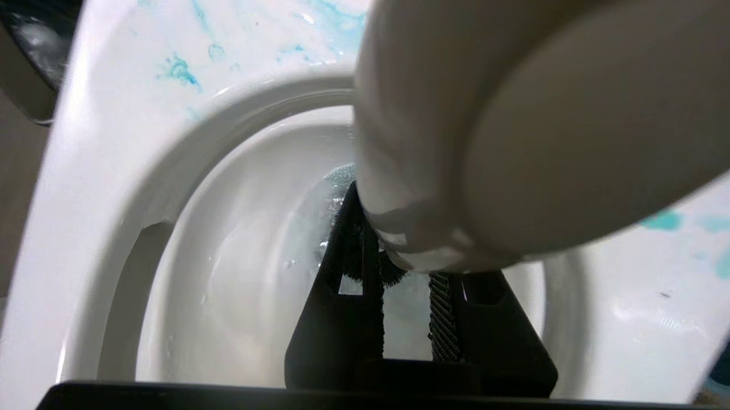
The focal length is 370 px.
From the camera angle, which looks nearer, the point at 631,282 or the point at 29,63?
the point at 631,282

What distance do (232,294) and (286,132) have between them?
0.159 metres

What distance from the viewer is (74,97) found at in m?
0.194

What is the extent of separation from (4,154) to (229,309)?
1.481 feet

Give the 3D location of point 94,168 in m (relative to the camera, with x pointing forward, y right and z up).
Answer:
(0.195, -0.146, 0.020)

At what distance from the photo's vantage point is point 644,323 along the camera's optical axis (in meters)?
0.189

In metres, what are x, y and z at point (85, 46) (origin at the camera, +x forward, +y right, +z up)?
(0.193, -0.150, 0.085)

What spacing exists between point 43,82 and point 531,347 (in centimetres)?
43.0

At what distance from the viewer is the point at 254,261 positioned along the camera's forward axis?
0.330 metres

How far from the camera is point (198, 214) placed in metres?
0.279

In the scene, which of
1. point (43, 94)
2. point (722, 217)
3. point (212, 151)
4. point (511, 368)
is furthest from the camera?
point (43, 94)

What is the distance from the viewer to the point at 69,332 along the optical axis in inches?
7.76

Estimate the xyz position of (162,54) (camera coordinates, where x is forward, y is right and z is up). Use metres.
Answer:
(0.192, -0.108, 0.080)

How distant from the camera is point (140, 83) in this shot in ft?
0.633

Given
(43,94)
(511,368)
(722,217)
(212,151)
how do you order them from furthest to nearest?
1. (43,94)
2. (212,151)
3. (722,217)
4. (511,368)

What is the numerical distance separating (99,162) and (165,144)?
0.121 ft

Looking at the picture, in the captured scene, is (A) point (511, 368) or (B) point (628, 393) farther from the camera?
(B) point (628, 393)

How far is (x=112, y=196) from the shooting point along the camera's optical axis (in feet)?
0.639

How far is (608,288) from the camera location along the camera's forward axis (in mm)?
191

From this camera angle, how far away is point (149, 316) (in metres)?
0.265

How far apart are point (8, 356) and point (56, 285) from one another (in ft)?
0.156

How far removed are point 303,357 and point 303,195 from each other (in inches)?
10.10

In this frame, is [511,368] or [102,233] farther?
[102,233]
